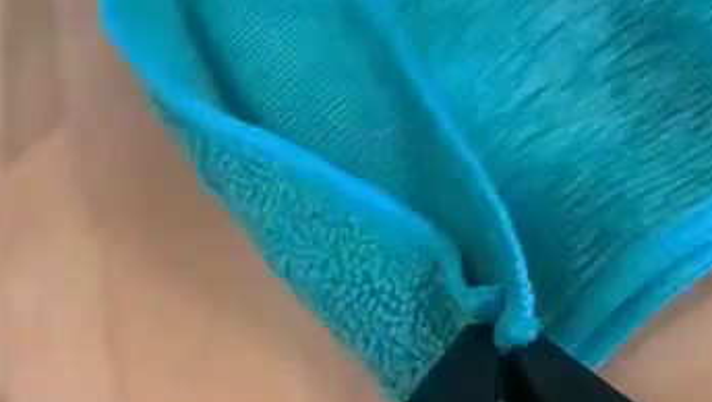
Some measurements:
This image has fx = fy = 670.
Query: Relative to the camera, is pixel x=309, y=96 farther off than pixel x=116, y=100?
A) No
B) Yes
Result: A)
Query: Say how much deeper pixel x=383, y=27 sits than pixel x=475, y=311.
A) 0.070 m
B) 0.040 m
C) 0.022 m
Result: B)
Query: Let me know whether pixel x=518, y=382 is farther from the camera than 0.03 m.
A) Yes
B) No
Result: A)
